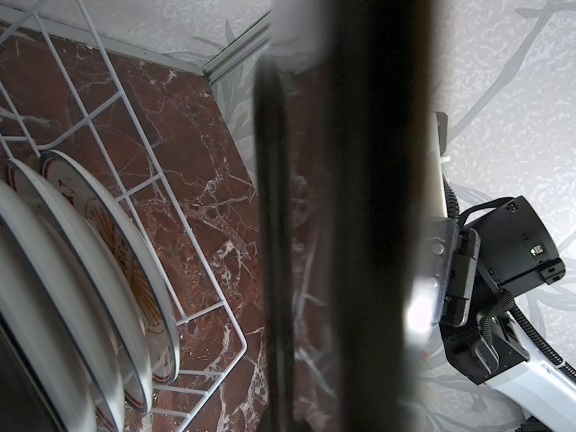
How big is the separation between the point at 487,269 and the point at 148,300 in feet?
0.882

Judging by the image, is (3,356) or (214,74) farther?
(214,74)

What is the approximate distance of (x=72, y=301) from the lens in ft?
0.541

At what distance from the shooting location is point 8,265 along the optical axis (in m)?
0.149

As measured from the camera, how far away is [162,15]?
0.581 m

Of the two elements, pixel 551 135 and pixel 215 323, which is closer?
pixel 215 323

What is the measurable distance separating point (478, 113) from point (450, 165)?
0.103 metres

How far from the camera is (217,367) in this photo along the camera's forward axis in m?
0.465

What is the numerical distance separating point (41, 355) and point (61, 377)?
0.52 inches

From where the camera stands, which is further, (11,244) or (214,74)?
(214,74)

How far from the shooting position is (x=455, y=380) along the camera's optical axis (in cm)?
73.2

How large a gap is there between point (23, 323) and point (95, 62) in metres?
0.455

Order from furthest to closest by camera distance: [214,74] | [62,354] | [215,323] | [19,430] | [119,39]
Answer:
[214,74] > [119,39] > [215,323] > [62,354] > [19,430]

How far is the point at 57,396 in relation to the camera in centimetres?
14.2

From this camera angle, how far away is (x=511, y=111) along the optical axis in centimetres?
60.4

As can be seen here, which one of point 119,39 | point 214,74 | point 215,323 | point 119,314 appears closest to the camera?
point 119,314

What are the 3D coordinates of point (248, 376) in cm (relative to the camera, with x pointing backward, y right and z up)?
(-50.8, -6.1, -24.1)

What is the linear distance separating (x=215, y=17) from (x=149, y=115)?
243 millimetres

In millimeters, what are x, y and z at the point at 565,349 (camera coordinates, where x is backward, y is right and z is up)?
(-637, 591, -266)

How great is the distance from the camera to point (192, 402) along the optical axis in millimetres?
408

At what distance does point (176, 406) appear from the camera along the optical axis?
0.390 meters

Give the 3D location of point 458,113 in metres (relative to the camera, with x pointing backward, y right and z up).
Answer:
(-0.636, 0.341, 0.188)

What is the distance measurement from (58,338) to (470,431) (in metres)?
0.925
